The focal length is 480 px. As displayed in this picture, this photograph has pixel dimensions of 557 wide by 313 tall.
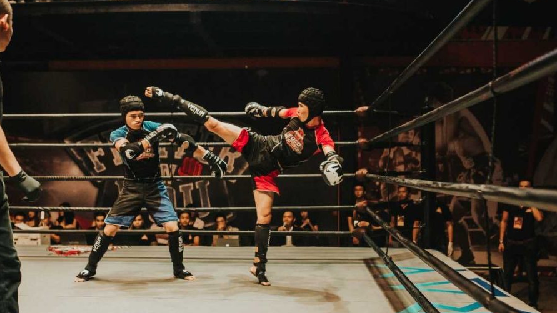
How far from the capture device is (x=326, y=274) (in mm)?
3133

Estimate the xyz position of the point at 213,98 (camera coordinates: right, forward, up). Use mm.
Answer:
(-1003, 7373, 895)

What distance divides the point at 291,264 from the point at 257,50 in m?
4.68

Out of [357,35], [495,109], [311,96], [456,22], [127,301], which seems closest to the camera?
[495,109]

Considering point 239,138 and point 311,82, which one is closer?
point 239,138

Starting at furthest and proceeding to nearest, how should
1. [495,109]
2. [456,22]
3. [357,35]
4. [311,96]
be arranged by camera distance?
[357,35] > [311,96] > [456,22] > [495,109]

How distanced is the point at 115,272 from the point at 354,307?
1.71m

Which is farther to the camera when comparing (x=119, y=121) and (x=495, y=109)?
(x=119, y=121)

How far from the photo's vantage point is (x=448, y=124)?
25.0ft

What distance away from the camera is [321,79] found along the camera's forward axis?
24.2 feet

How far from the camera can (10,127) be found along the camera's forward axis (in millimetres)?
7392

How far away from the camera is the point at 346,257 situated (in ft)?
12.0

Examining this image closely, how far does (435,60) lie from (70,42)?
219 inches

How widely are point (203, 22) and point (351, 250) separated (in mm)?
3893

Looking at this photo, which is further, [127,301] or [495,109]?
[127,301]

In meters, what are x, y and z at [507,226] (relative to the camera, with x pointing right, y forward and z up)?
(2.71, 5.73, -0.83)

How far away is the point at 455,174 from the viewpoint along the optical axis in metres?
7.60

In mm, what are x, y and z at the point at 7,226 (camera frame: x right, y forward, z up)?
(-897, 1561, -231)

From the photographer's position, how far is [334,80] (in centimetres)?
740

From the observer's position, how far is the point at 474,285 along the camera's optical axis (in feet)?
4.24

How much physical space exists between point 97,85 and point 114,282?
5178 mm

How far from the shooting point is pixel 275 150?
310 centimetres

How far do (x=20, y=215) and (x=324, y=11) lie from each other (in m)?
4.86
